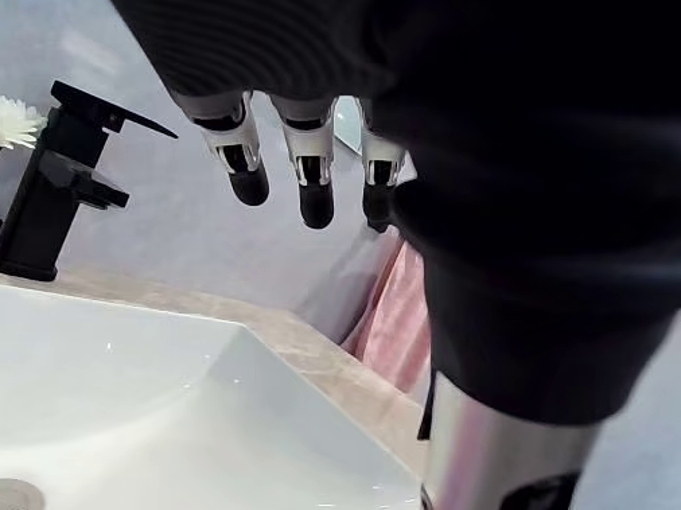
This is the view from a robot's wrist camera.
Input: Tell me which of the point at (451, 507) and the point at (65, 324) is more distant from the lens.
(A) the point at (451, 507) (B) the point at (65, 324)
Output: B
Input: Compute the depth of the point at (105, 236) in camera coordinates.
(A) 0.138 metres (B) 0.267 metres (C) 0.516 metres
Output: C
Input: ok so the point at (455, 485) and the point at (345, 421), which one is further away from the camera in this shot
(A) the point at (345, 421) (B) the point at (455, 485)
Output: A
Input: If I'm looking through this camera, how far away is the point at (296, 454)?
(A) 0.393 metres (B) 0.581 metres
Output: A
